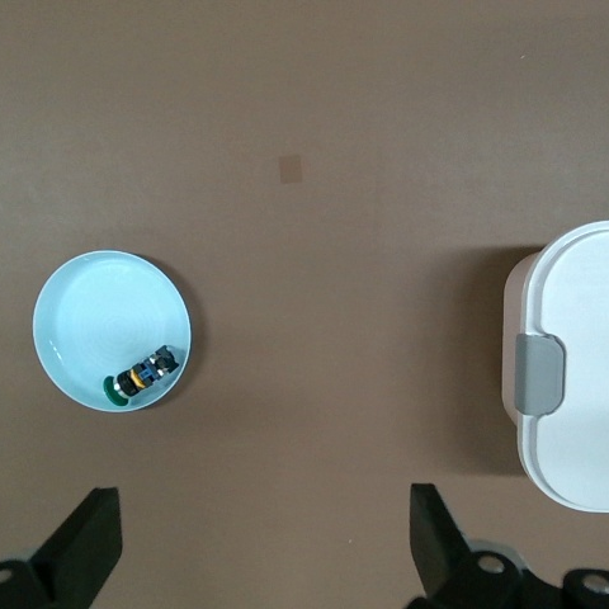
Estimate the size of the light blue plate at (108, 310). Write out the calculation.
Actual size: about 18.2 cm
Edges: (112, 251), (112, 411)
Size in pixels = 411 - 251 = 160 px
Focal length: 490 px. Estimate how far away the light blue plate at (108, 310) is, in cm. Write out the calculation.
Distance from the camera = focal length * actual size / size in pixels = 490 * 18.2 / 160 = 55.7 cm
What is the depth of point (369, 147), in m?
0.522
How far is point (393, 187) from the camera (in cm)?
52.5
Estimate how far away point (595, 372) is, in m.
0.378
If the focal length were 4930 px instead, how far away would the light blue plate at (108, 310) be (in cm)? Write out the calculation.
Distance from the camera = focal length * actual size / size in pixels = 4930 * 18.2 / 160 = 560.8 cm
